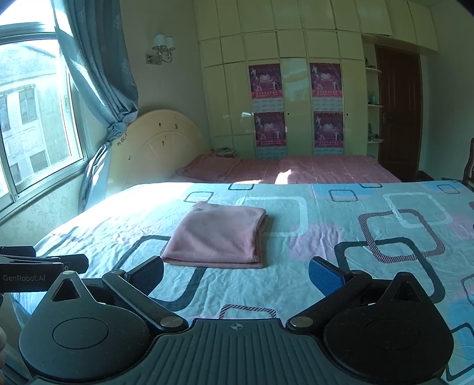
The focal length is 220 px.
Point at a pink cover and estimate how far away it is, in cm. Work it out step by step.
Position in the image: (214, 235)
Edge pixels: (174, 232), (260, 239)
Size in pixels = sqrt((260 - 174)^2 + (239 - 232)^2) = 86 px
Actual size ≈ 23.0 cm
Depth = focal length * actual size / size in pixels = 220 * 23.0 / 86 = 58.8 cm
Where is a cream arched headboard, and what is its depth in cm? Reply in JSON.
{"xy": [162, 141], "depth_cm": 177.2}
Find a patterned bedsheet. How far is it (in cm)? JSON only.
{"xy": [382, 230], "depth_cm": 55.2}
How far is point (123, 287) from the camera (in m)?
0.074
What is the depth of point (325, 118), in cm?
251.1
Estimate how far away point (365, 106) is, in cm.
230.6
